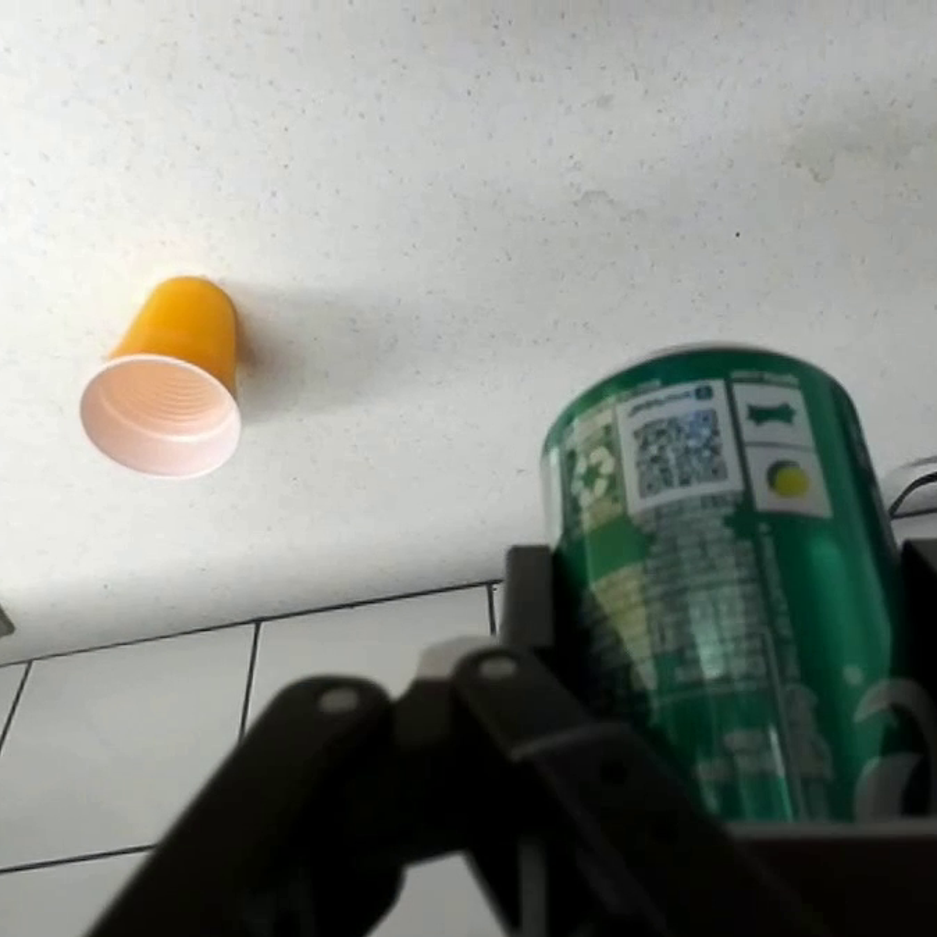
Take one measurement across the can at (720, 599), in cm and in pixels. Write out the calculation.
True size: about 4.7 cm
Endpoints: (587, 636), (894, 552)
Apparent size = sqrt((894 - 587)^2 + (636 - 552)^2) = 318 px
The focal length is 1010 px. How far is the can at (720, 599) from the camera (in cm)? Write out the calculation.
Depth = focal length * true size / apparent size = 1010 * 4.7 / 318 = 14.9 cm
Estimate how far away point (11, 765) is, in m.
0.800
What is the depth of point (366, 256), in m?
0.662
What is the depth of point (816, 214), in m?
0.673
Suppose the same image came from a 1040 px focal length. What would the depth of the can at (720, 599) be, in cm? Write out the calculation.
Depth = focal length * true size / apparent size = 1040 * 4.7 / 318 = 15.4 cm
